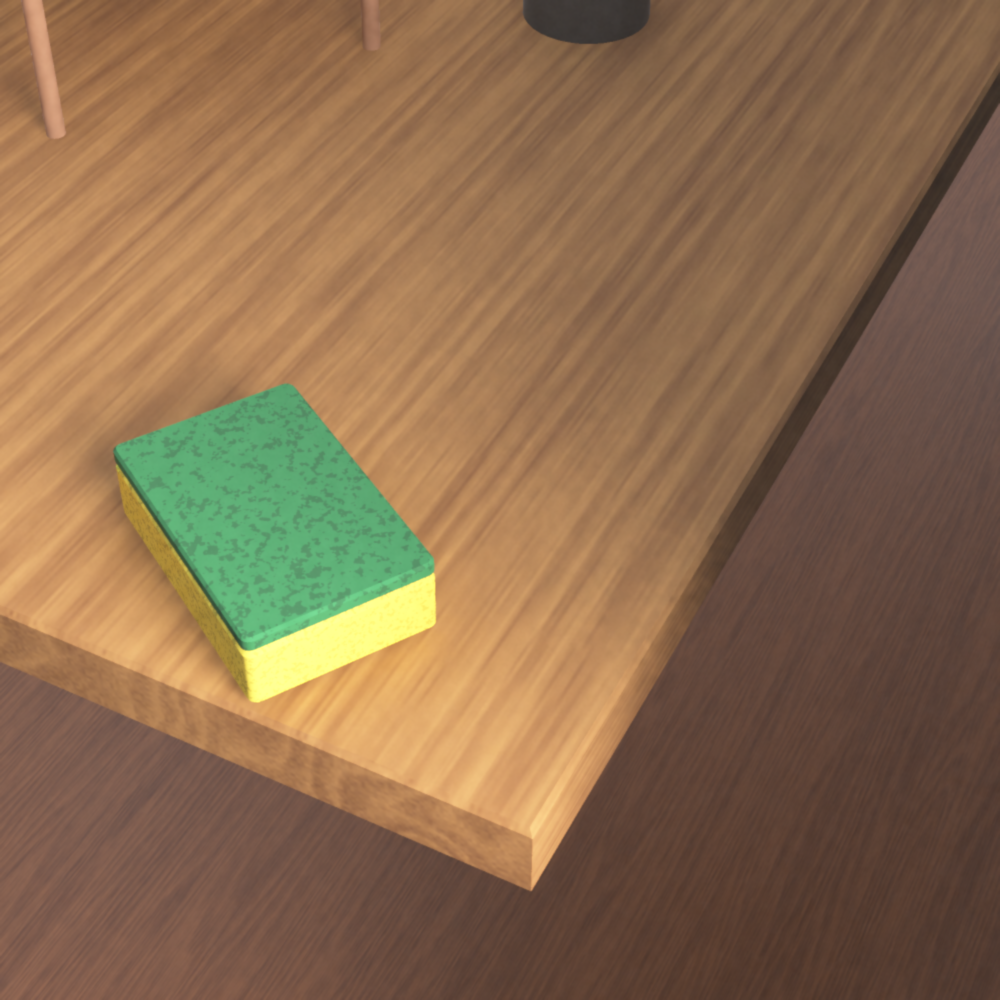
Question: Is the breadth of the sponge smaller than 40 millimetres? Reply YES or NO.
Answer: NO

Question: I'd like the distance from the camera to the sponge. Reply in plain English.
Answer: 574 millimetres.

